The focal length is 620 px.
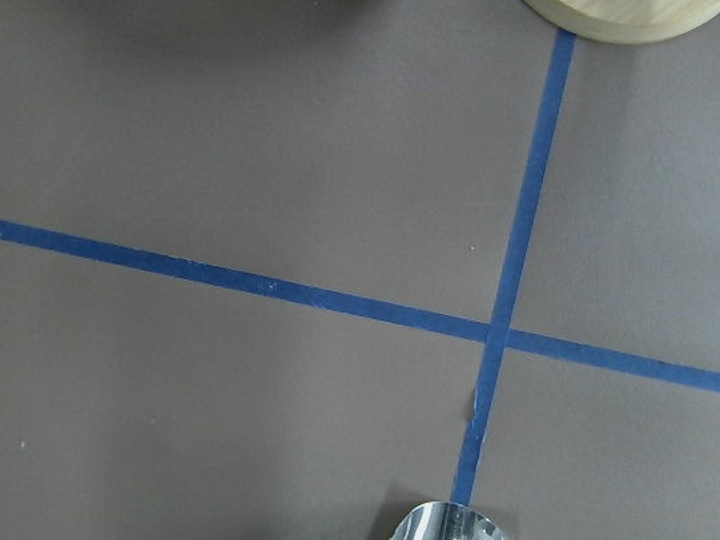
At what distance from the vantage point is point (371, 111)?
0.317 meters

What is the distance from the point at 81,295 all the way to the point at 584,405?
0.266 metres

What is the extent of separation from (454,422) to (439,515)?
0.047 metres

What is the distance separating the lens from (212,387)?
0.314 metres

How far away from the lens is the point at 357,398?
1.040 ft

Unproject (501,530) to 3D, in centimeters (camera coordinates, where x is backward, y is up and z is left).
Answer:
(-32.0, -13.6, -7.4)

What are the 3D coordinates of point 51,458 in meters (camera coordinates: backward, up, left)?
(-0.311, -0.097, 0.159)

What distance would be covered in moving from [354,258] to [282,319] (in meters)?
0.049

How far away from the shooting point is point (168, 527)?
1.028ft

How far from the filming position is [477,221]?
0.319m

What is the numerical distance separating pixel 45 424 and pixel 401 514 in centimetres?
18.9

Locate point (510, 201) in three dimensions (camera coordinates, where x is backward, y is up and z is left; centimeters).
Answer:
(-32.0, 3.5, -7.7)

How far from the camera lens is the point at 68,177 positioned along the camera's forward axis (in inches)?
12.23

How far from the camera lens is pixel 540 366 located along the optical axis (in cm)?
32.1

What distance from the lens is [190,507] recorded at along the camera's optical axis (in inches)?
12.35

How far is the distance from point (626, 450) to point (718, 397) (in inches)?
2.19

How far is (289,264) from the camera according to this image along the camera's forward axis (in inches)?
12.42

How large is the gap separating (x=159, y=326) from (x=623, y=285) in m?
0.241
